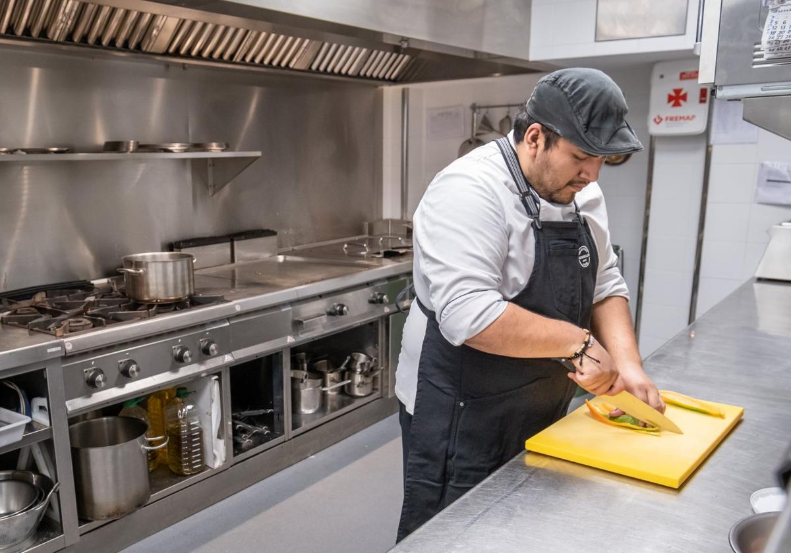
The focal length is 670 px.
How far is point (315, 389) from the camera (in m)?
3.10
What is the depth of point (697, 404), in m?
1.45
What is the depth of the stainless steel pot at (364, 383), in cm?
336.5
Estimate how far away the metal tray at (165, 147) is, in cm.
282.6
